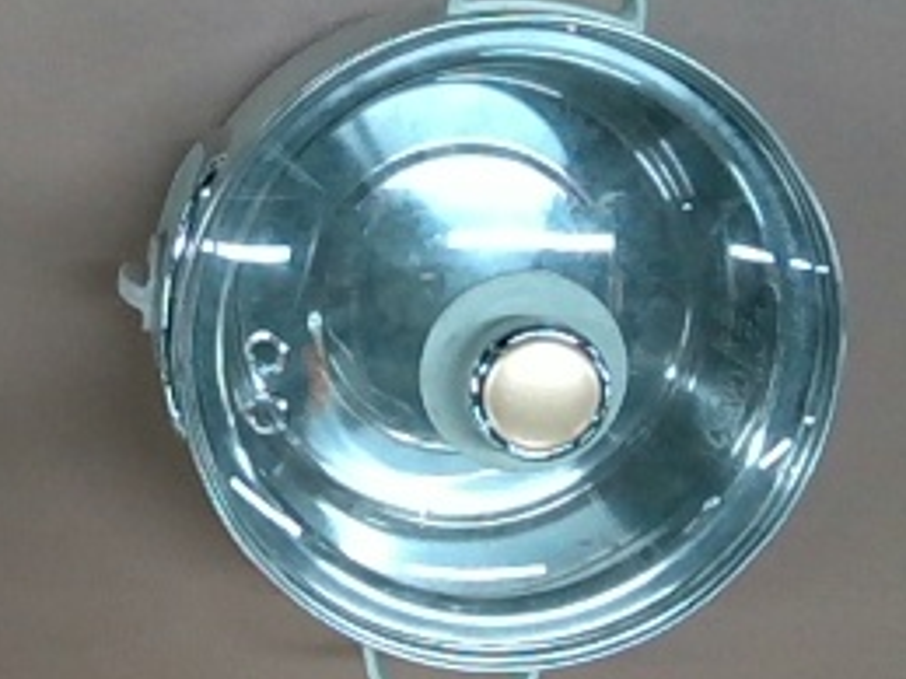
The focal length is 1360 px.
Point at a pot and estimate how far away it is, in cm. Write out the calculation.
Position in the image: (484, 292)
Edge pixels: (220, 517), (779, 144)
Span in pixels = √((779 - 220)² + (517 - 144)²) = 672 px
Actual span ≈ 24.5 cm
Distance = focal length · actual span / span in pixels = 1360 · 24.5 / 672 = 49.6 cm
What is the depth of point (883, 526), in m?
0.642
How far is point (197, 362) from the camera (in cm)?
50.2
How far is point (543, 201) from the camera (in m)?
0.593
